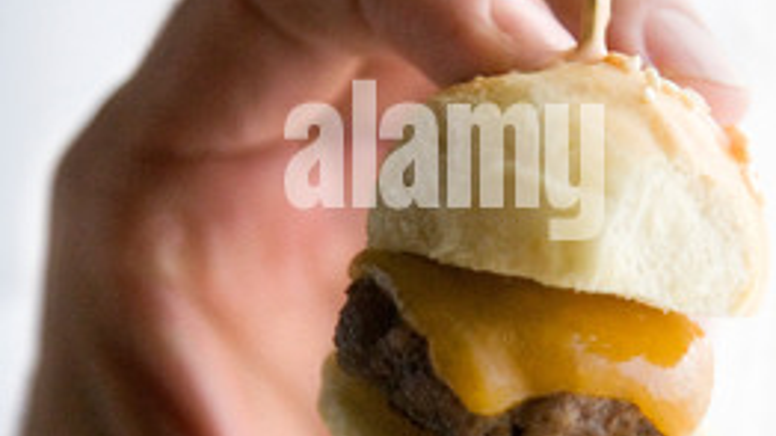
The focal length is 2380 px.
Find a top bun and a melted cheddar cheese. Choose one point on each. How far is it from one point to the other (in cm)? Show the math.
Top bun: at (644, 197), depth ≈ 29.6 cm
Melted cheddar cheese: at (549, 342), depth ≈ 30.2 cm
Difference across the image ≈ 2.2 cm
Depth difference = 30.2 − 29.6 = 0.6 cm
Total distance = √(difference across the image² + depth difference²) = √(2.2² + 0.6²) = 2.3 cm
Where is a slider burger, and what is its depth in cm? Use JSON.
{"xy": [552, 324], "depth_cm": 30.3}
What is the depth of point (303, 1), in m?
0.380
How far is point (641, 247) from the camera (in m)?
0.297
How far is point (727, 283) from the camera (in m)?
0.304
